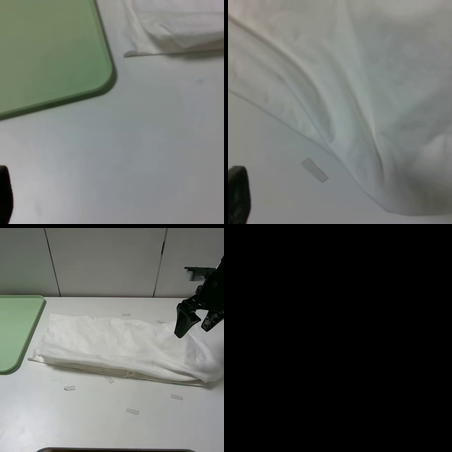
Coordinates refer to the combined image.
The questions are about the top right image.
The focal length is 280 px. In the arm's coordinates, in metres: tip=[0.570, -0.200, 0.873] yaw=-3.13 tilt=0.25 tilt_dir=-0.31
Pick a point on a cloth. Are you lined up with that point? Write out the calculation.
Cloth: at (375, 93)
Going straight down, the gripper lands at: (382, 101)
Gap right in the image ≈ -0.005 m
Gap up in the image ≈ 0.007 m
Image right, in the arm's axes = (cos(yaw), sin(yaw)) = (cos(-3.13), sin(-3.13)) = (-1.000, -0.012)
Image up, in the arm's axes = (-sin(yaw), cos(yaw)) = (0.012, -1.000)
Move = gap right * image right + gap up * image up = -0.005 * (-1.000, -0.012) + 0.007 * (0.012, -1.000) = (0.005, -0.007) m
Goal = tip + move = (0.570, -0.200) + (0.005, -0.007) = (0.575, -0.207) m
Distance to move = sqrt(0.005^2 + (-0.007)^2) = 0.009 m
Lined up (within 0.02 m)? 0.009 < 0.02, so yes
